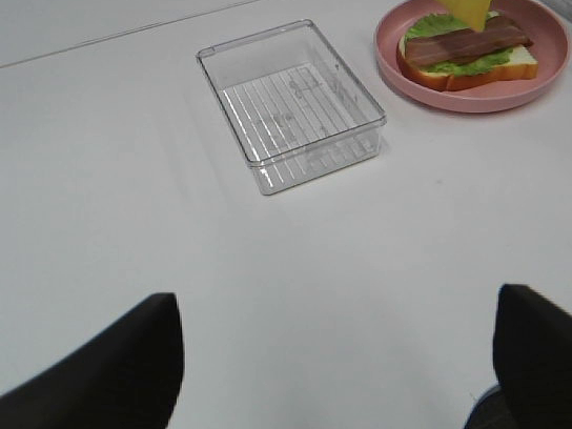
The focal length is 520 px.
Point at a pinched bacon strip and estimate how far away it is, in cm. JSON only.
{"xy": [461, 47], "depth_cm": 55.6}
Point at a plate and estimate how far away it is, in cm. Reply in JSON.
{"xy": [496, 96], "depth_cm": 54.2}
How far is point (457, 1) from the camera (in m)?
0.508
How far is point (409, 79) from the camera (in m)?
0.564
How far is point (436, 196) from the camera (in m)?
0.465
